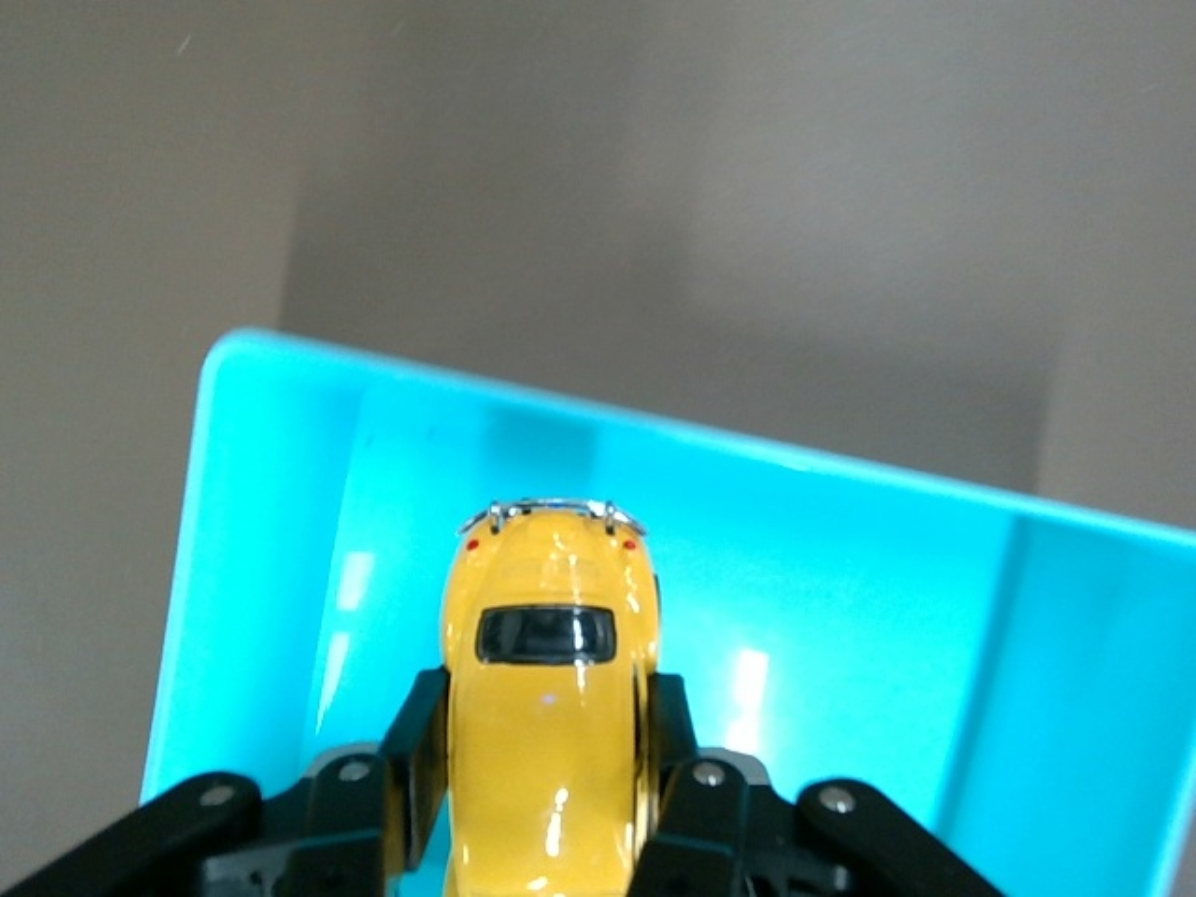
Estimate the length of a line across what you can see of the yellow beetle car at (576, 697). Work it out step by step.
Real span ≈ 3.9 cm
Opposite edges: (449, 697), (645, 697)
Apparent span = 645 - 449 = 196 px
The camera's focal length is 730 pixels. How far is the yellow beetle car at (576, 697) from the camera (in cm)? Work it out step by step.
Depth = focal length · real span / apparent span = 730 · 3.9 / 196 = 14.5 cm
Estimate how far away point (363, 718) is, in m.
0.335
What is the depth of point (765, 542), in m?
0.316
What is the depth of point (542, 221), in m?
0.312
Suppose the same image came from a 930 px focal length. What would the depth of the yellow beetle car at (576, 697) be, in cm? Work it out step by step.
Depth = focal length · real span / apparent span = 930 · 3.9 / 196 = 18.5 cm
